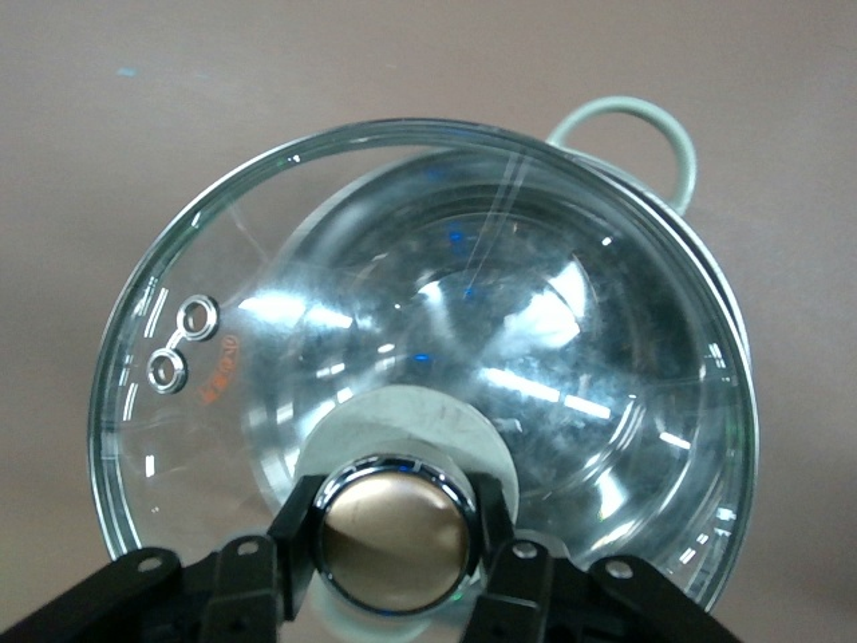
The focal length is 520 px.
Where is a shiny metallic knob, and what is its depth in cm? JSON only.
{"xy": [394, 539], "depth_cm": 13.3}
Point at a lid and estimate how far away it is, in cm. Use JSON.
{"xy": [472, 264], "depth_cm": 18.4}
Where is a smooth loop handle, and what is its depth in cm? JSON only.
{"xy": [688, 160], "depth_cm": 34.8}
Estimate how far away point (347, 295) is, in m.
0.183
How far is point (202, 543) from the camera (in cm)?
19.6
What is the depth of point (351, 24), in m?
0.353
